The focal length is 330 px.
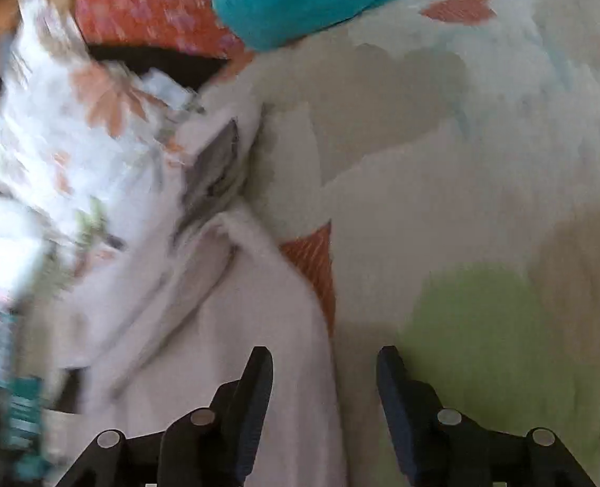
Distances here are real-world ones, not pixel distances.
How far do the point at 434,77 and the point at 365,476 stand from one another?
21.0 cm

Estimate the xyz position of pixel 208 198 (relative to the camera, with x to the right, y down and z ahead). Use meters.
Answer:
(-0.066, -0.033, 0.227)

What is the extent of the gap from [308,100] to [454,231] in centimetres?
16.0

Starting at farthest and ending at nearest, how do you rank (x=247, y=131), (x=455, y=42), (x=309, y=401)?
(x=247, y=131), (x=455, y=42), (x=309, y=401)

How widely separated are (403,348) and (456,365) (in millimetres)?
23

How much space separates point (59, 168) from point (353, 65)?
489 mm

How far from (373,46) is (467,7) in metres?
0.083

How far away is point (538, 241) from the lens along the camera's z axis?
9.9 cm

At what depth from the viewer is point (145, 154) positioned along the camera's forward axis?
1.427 feet

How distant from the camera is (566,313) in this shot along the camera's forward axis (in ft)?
0.267

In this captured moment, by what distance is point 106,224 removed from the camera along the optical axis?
0.479 m

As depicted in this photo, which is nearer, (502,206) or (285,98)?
(502,206)

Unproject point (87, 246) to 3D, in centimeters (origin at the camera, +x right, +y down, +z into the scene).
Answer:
(-40.0, -0.3, 51.9)

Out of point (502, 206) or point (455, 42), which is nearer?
point (502, 206)

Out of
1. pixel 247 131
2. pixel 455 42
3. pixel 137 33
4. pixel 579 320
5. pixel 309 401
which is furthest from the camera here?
pixel 137 33

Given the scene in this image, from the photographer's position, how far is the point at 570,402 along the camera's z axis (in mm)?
68

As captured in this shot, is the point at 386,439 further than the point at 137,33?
No

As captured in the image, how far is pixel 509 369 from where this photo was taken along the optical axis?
8.8 cm

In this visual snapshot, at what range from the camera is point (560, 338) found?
80 mm

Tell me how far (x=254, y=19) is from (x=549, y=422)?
0.349 meters

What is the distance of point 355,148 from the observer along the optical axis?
0.182m

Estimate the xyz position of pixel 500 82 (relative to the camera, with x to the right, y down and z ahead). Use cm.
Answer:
(10.5, -9.0, 13.6)

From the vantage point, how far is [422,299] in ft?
0.396
